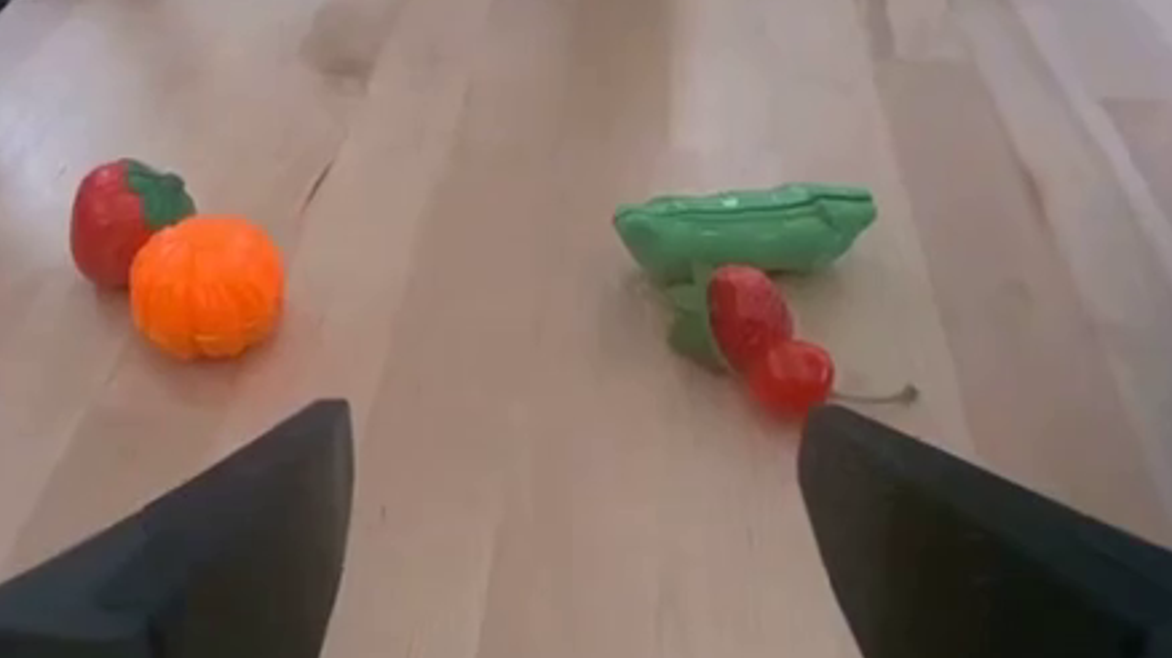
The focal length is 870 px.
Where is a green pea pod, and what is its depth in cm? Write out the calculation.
Pixel: (782, 228)
Edge pixels: (626, 244), (871, 220)
Size in the image = √((871 − 626)² + (244 − 220)²) = 246 px
Physical size ≈ 9.0 cm
Depth = focal length × physical size / size in the image = 870 × 9.0 / 246 = 31.8 cm
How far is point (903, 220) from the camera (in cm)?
34.3
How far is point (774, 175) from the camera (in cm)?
36.7
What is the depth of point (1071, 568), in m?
0.066
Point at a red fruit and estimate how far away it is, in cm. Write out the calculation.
Pixel: (132, 201)
Edge pixels: (76, 263), (159, 173)
Size in the image = √((159 − 76)² + (263 − 173)²) = 122 px
Physical size ≈ 4.6 cm
Depth = focal length × physical size / size in the image = 870 × 4.6 / 122 = 32.8 cm
